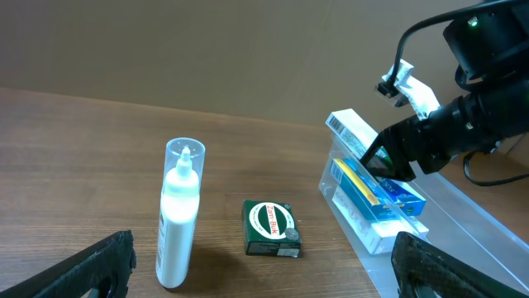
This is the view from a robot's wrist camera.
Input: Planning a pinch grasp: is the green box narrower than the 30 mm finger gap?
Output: nope
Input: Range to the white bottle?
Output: 204 mm from the camera.
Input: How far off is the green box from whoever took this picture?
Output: It's roughly 301 mm from the lens.
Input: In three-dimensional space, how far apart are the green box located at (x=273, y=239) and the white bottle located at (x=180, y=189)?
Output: It's about 140 mm.
